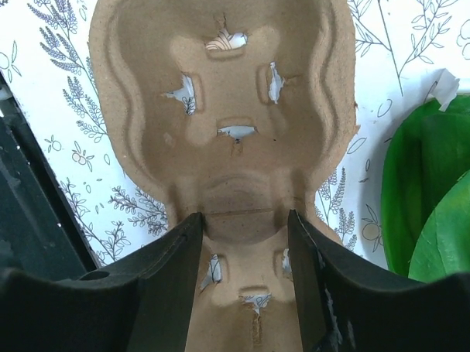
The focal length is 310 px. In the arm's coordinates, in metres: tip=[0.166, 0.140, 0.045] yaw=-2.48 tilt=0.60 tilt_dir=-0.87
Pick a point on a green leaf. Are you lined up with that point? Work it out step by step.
Green leaf: pixel (449, 216)
Spot straight below the gripper: (245, 219)
Error right in the image ≈ 0.084 m
Error up in the image ≈ 0.012 m
Image right, in the arm's axes = (cos(yaw), sin(yaw)) = (cos(-2.48), sin(-2.48)) = (-0.789, -0.614)
Image up, in the arm's axes = (-sin(yaw), cos(yaw)) = (0.614, -0.789)
Move = error right × image right + error up × image up = 0.084 × (-0.789, -0.614) + 0.012 × (0.614, -0.789) = (-0.059, -0.061) m
New position = tip + move = (0.166, 0.140) + (-0.059, -0.061) = (0.107, 0.079) m
Length of the move = √((-0.059)² + (-0.061)²) = 0.085 m
Lined up (within 0.02 m)? 0.085 ≥ 0.02, so no
